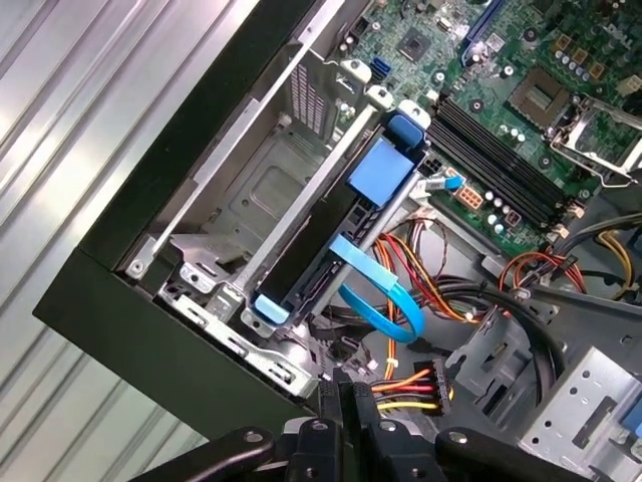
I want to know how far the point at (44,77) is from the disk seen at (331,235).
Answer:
About 308 millimetres, straight-line.
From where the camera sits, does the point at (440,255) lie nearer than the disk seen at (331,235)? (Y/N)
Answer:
N
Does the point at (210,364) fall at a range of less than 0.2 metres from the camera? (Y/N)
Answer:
Y
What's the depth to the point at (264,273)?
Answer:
Estimated at 193 millimetres.
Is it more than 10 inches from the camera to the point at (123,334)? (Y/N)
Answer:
N
